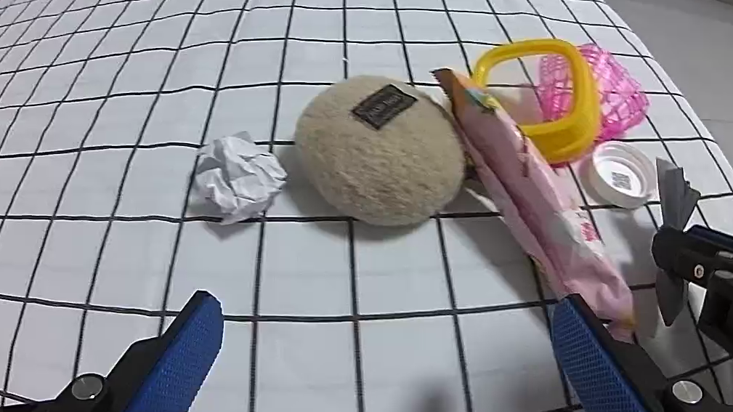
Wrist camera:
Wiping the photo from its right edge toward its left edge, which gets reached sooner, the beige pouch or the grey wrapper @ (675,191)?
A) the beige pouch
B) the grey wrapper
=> B) the grey wrapper
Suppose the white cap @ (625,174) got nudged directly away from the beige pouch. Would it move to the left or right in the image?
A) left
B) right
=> B) right
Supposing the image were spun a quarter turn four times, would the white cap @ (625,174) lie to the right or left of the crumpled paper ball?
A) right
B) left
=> A) right
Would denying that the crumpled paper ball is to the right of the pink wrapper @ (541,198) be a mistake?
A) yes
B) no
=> B) no
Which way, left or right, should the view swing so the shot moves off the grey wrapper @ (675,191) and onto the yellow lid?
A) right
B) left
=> B) left
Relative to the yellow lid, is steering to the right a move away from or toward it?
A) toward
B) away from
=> A) toward
